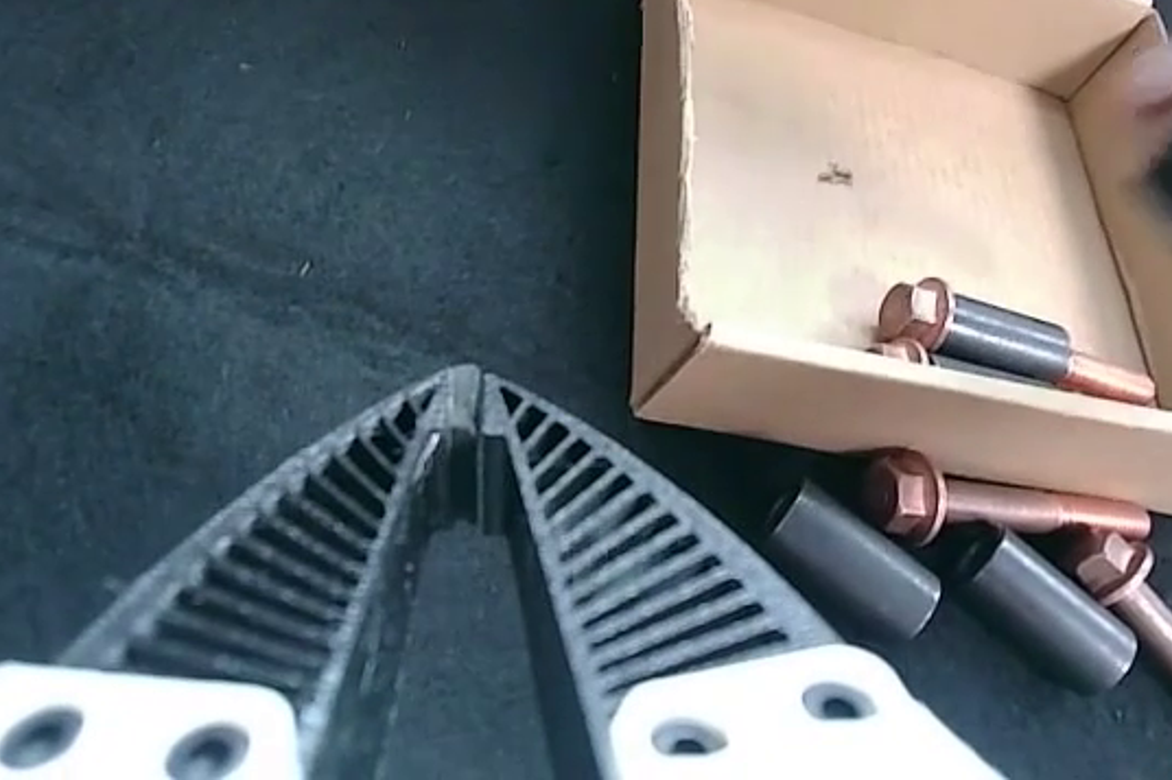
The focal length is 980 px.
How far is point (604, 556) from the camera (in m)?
0.097
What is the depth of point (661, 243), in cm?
29.2
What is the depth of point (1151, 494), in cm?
30.9
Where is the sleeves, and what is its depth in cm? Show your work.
Position in the image: (856, 558)
Edge pixels: (777, 511), (926, 622)
Size in pixels = sqrt((926 - 777)**2 + (622 - 511)**2) = 186 px
Actual size ~ 4.8 cm
Distance from the camera = focal length * actual size / size in pixels = 980 * 4.8 / 186 = 25.3 cm
